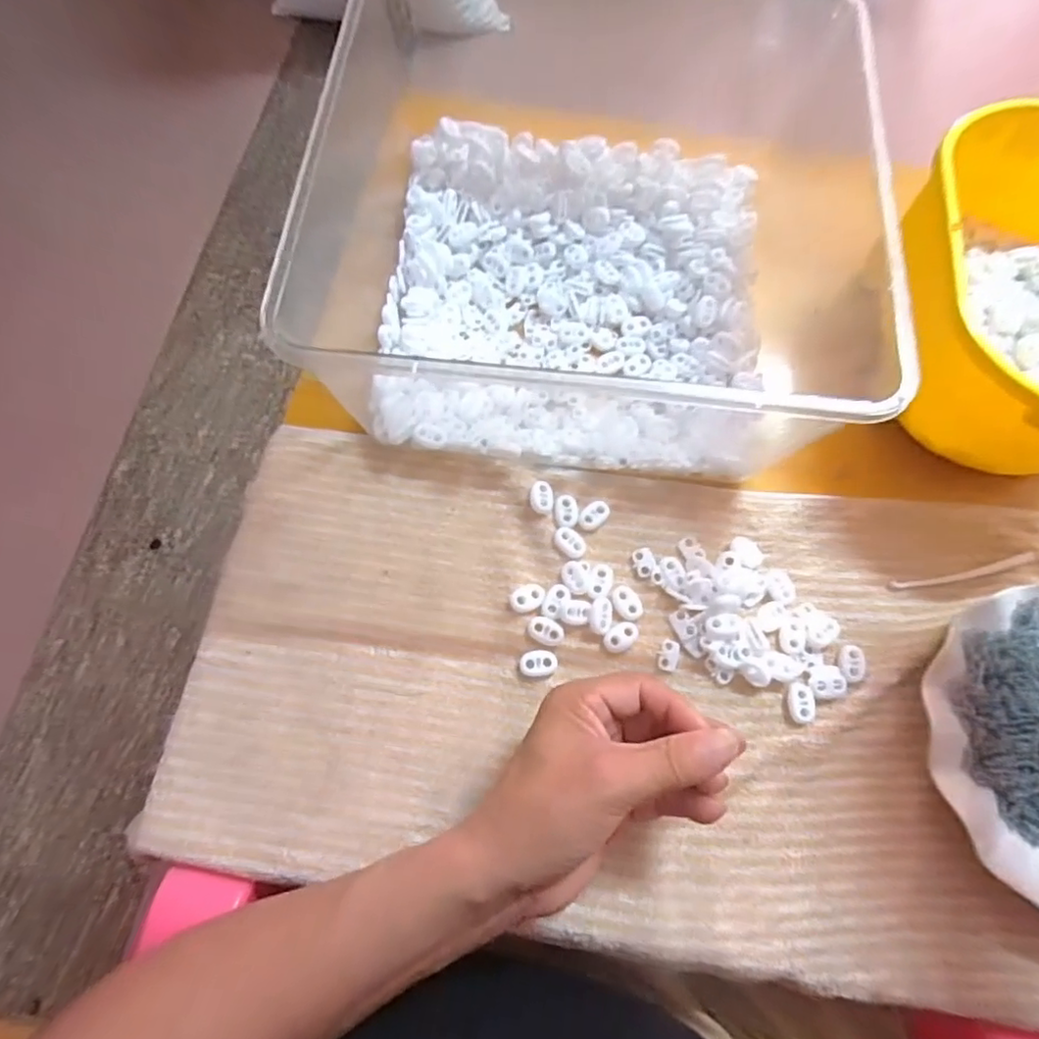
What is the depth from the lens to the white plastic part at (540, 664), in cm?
36.7
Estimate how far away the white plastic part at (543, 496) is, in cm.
39.7
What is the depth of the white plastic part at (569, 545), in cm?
39.0
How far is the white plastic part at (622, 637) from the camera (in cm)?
37.3
